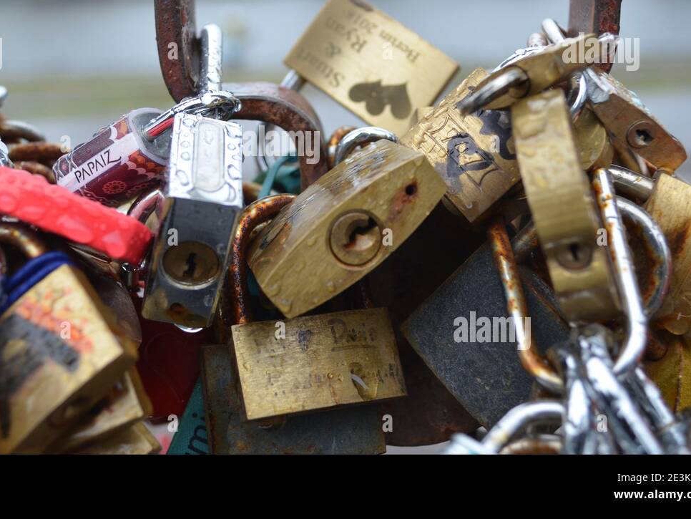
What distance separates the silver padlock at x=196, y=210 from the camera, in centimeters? approximately 28.3 centimeters
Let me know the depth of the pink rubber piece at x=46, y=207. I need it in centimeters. approximately 28.7 centimeters
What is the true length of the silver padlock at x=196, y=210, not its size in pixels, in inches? approximately 2.8 inches
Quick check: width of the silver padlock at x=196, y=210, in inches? approximately 0.7 inches
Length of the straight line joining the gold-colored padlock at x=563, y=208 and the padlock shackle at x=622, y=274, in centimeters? approximately 2.8 centimeters
